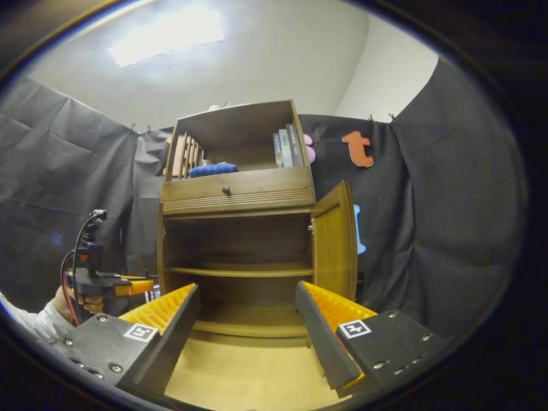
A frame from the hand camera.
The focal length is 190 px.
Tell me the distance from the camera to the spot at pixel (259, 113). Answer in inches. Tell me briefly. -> Roughly 35.3 in.
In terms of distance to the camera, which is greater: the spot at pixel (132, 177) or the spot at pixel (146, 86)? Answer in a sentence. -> The spot at pixel (146, 86) is further.
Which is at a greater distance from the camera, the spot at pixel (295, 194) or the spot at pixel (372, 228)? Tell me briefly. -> The spot at pixel (372, 228), by depth.
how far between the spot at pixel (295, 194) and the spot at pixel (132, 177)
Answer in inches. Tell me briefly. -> 41.8 in
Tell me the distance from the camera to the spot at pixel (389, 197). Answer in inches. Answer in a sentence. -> The spot at pixel (389, 197) sits about 40.5 in away.
